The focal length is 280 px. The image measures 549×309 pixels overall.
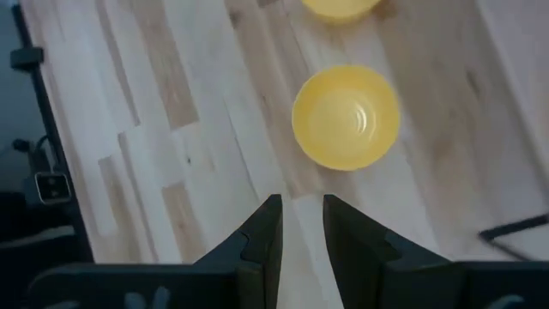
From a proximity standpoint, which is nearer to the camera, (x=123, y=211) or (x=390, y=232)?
(x=390, y=232)

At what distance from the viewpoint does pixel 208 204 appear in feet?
1.274

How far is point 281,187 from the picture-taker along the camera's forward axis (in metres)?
0.371

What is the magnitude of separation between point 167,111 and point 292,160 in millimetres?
194

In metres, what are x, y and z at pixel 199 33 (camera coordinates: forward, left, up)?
(0.395, 0.107, 0.174)

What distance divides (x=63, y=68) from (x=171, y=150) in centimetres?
23.0

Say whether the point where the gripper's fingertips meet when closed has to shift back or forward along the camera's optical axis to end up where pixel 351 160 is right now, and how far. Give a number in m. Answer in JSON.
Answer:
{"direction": "forward", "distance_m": 0.219}

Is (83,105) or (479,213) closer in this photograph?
(479,213)

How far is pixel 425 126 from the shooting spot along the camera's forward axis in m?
0.341

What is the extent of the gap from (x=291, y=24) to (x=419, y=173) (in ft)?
0.831

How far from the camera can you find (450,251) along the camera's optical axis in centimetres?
33.3

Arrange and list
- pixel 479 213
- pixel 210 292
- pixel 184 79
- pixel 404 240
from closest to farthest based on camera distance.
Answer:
pixel 210 292, pixel 404 240, pixel 479 213, pixel 184 79

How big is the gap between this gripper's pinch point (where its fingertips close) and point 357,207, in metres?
0.265

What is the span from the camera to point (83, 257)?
421mm

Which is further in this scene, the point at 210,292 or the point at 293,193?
the point at 293,193

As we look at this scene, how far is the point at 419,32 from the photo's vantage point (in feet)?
1.129

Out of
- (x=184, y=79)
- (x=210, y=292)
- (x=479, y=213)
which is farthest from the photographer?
(x=184, y=79)

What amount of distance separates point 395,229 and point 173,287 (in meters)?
0.356

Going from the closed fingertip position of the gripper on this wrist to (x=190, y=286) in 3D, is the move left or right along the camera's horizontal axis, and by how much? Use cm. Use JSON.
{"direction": "left", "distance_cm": 2.2}

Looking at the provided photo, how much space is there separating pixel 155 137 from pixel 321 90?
9.61 inches

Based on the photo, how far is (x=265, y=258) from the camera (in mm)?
61

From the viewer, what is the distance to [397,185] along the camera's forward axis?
0.345 m

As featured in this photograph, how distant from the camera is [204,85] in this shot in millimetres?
393

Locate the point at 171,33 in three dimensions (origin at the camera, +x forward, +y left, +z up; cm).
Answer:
(40.3, 15.1, 17.9)

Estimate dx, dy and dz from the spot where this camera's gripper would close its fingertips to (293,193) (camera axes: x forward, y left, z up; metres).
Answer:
(0.258, -0.014, -0.030)

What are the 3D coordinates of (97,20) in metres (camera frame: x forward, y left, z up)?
(0.425, 0.273, 0.209)

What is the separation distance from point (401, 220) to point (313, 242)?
0.368 feet
